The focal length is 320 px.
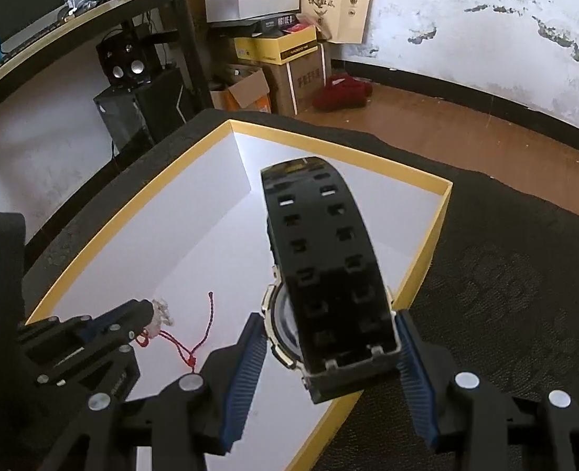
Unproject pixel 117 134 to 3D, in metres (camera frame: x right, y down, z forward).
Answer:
(-0.706, -0.403, 1.126)

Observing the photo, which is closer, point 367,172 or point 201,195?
point 367,172

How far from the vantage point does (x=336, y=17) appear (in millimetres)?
1198

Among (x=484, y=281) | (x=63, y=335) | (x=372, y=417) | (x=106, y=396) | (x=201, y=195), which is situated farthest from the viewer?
(x=201, y=195)

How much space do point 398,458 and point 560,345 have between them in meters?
0.19

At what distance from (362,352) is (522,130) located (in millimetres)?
1556

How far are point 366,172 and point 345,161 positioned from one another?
0.84 inches

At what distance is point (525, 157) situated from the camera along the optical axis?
3.338 ft

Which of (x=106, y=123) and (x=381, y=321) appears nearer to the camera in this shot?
(x=381, y=321)

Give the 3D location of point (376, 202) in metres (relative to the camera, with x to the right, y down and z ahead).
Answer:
(0.078, -0.030, 0.281)

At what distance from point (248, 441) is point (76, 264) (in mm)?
210

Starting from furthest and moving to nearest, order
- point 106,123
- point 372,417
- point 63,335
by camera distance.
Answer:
point 106,123
point 372,417
point 63,335

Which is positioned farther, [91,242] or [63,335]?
[91,242]

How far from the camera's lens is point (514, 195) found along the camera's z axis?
33.9cm

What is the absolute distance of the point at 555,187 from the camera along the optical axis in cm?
89.7

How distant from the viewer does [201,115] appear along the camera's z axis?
1.943 feet

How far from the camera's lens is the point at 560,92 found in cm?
90.5

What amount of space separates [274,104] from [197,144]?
111.3 centimetres

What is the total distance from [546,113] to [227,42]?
4.829 ft

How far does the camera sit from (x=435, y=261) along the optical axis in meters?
0.30

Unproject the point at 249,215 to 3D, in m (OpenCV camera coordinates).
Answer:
(-0.047, -0.024, 0.381)

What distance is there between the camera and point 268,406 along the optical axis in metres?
0.24

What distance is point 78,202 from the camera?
1.21 metres
